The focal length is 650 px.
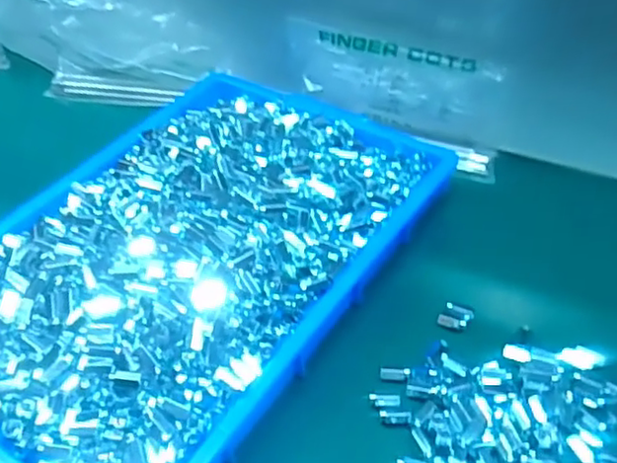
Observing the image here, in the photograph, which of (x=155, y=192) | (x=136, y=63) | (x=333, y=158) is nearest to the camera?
(x=155, y=192)

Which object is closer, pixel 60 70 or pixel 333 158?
pixel 333 158

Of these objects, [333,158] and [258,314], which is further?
[333,158]

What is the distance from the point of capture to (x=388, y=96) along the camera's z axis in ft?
2.043

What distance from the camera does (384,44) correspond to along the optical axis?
0.606 m

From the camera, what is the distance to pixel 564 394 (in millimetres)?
444

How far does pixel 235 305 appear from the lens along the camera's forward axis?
0.447m

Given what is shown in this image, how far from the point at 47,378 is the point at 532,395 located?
319 mm

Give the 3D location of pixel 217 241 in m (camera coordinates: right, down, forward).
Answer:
(-0.066, 0.007, 0.476)

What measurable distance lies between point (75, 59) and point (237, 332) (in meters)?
0.455

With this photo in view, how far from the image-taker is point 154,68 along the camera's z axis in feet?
2.399

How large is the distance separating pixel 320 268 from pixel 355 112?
0.230 metres

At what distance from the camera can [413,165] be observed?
0.582m

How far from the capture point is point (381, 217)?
546 millimetres

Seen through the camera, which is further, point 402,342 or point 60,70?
point 60,70

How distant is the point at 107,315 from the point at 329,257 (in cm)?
16.5

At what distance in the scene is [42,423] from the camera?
0.397 metres

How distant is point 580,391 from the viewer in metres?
0.447

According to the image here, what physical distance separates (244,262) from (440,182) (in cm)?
20.7

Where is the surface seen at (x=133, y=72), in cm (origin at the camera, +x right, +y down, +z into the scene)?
(-19.4, -17.6, 72.5)

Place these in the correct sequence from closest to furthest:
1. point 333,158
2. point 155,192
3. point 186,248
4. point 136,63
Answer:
point 186,248 < point 155,192 < point 333,158 < point 136,63

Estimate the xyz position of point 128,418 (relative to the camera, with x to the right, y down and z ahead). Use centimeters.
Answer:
(-11.0, 11.4, 40.0)

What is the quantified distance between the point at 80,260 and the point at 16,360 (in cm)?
8.0
